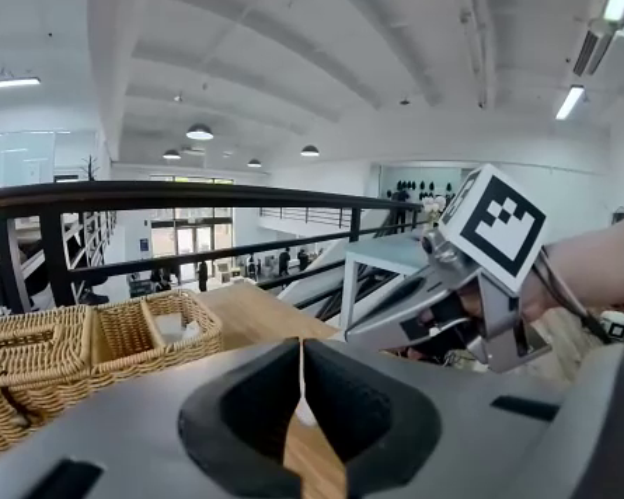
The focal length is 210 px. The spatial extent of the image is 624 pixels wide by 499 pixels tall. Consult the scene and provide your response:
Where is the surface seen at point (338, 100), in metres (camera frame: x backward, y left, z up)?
(-5.100, -0.798, 4.173)

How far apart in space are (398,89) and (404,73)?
2.337 feet

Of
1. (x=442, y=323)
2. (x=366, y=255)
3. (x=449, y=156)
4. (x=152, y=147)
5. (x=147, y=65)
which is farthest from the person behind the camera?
(x=152, y=147)

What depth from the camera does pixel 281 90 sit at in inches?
175.32

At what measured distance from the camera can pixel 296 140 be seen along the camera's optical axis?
22.444ft

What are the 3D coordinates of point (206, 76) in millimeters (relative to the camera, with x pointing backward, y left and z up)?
(-3486, 2307, 3829)

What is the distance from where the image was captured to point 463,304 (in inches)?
5.97

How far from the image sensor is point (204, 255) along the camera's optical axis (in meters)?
0.688

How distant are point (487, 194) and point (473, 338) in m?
0.127

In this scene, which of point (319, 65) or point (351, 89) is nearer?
point (319, 65)

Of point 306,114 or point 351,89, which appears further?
point 306,114

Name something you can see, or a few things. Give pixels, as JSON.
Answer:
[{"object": "basket", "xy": [63, 356]}]

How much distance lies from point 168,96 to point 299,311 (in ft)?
20.779

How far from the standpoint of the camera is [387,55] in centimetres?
300.2

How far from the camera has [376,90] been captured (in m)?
4.435

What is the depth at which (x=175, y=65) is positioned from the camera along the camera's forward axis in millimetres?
2759

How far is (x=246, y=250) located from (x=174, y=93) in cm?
596.0

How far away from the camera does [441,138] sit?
15.110 feet
